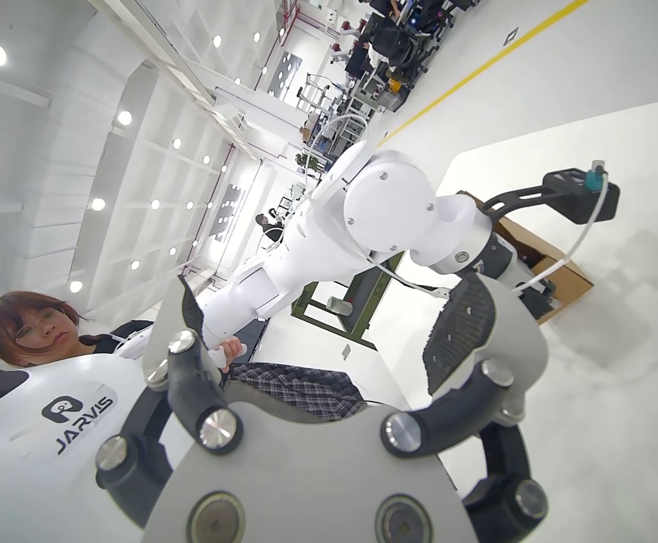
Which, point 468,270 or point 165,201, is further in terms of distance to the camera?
point 165,201

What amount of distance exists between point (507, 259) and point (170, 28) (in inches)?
216.92

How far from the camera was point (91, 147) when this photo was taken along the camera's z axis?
336.2 centimetres

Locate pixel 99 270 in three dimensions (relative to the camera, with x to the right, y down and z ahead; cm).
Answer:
(-383.5, 10.9, 425.1)

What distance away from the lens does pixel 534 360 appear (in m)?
0.068

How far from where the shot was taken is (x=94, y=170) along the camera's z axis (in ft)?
11.623

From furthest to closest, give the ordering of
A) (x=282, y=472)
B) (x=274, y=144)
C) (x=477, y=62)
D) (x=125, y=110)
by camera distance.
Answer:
1. (x=274, y=144)
2. (x=125, y=110)
3. (x=477, y=62)
4. (x=282, y=472)

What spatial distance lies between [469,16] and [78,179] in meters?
5.520

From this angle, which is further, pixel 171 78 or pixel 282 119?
pixel 282 119

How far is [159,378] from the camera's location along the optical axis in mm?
73

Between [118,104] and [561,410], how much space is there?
524.5cm

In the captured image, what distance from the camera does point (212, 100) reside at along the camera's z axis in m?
4.749

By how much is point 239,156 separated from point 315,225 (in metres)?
6.755

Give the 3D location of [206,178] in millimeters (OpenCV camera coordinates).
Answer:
(-2634, -2038, 5834)

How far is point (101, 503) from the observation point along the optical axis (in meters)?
0.211

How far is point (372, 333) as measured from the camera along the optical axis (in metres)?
0.787

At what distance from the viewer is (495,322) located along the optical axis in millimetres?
72

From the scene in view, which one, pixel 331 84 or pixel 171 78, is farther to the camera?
pixel 331 84

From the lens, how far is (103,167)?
3.692 metres

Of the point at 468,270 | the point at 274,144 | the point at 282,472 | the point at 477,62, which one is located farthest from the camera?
the point at 274,144

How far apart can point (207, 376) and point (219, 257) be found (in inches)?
266.02

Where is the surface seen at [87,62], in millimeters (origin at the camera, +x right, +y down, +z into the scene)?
(-2937, -2585, 2854)

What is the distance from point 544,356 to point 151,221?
19.627ft
